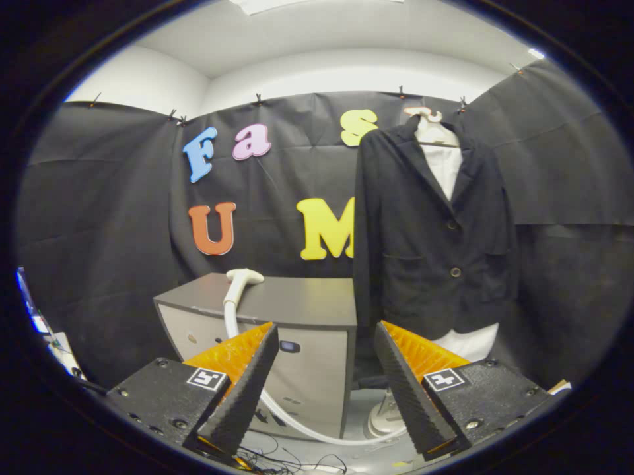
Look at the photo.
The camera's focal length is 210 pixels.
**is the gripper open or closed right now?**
open, jaws apart

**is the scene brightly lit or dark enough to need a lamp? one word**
bright

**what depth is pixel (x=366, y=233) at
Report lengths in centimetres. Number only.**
50.0

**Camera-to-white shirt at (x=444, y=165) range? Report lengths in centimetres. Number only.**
44.2

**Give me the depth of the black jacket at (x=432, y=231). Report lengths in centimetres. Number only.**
43.4

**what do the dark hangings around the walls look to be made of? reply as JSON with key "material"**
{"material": "fabric"}

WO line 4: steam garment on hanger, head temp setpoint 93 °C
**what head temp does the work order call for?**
93 °C

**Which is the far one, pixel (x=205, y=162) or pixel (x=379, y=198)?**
pixel (x=205, y=162)

